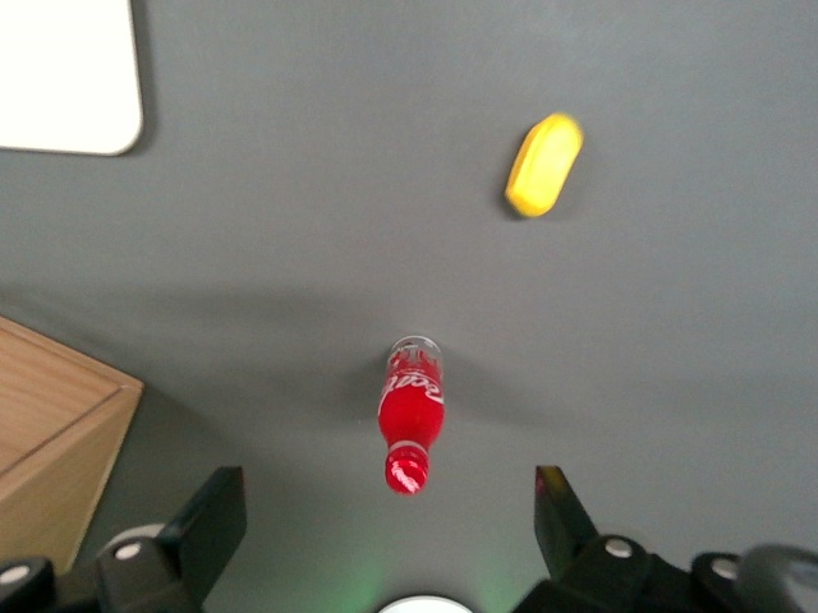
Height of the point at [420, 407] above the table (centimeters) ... 13.4
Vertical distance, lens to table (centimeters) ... 44.5
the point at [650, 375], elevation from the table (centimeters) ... 0.0
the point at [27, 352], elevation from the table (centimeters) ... 3.6
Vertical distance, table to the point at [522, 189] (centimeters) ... 3.7
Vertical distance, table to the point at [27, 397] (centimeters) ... 8.6
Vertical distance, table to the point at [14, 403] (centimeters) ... 9.6
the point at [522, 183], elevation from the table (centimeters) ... 3.6
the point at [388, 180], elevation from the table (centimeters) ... 0.0
